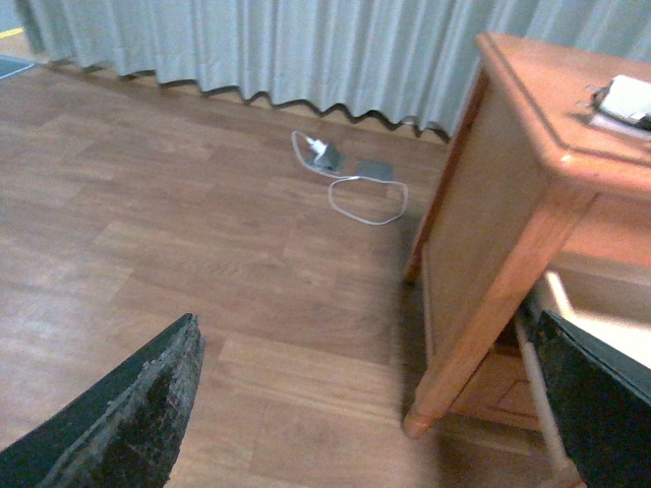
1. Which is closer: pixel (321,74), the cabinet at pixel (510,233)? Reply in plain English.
Of pixel (321,74) and the cabinet at pixel (510,233), the one in front from the camera's view is the cabinet at pixel (510,233).
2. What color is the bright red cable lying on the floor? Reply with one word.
White
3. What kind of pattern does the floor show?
Wood-grain planks
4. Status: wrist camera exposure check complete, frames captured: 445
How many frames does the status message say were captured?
The status message says 445 frames were captured.
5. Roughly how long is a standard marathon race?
About 42.2 kilometers
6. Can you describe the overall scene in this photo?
The view looks down on a room with a brown floor, with a piece of wooden furniture on the right and a pale curtain along the back. A thin white cable lies on the floor near the curtain. Two dark gripper fingers reach in from the lower corners.
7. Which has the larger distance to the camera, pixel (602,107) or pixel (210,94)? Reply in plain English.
Ranking pixel (602,107) and pixel (210,94) by depth, the farther comes out as pixel (210,94).
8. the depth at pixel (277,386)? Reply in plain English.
Seen from the camera, pixel (277,386) lies at a depth of 69.8 centimeters.
